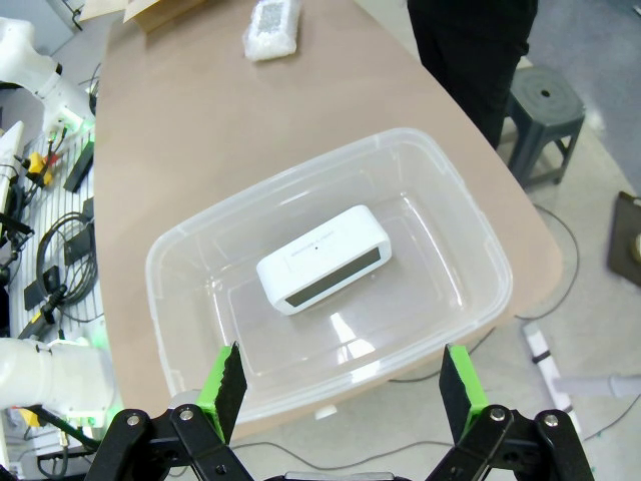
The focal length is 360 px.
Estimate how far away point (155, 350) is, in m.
0.43
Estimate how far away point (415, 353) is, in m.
0.28
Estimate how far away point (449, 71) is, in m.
0.69
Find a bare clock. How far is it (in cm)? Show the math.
Pixel: (324, 259)
Edge pixels: (266, 294), (382, 227)
Span in pixels = √((382 − 266)² + (294 − 227)²) = 134 px
Real span ≈ 13.2 cm
Depth = focal length × real span / span in pixels = 360 × 13.2 / 134 = 35.5 cm
